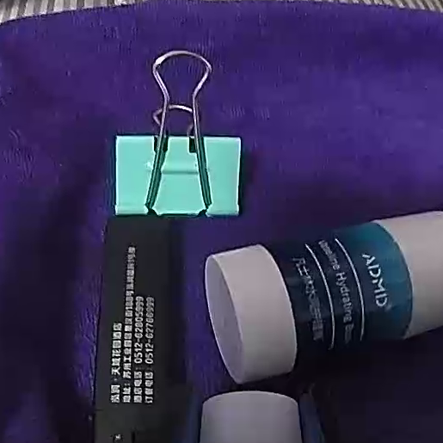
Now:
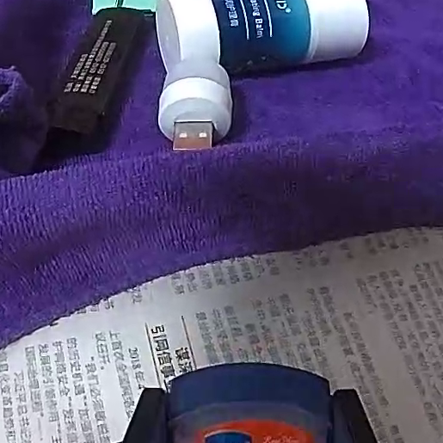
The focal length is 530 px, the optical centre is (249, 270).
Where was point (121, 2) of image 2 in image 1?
[155, 198]
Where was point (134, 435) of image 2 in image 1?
on the gripper
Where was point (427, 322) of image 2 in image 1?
out of view
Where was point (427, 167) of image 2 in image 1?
out of view
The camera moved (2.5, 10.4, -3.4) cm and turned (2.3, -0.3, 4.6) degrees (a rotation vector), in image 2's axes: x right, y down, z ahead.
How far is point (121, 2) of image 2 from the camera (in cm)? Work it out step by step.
In image 1: (155, 198)
Lens distortion: too large to triangulate
Depth ≈ 20.8 cm
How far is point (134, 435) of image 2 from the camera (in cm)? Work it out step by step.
In image 1: it moves with the camera, so can't triangulate
Depth ≈ 10.0 cm
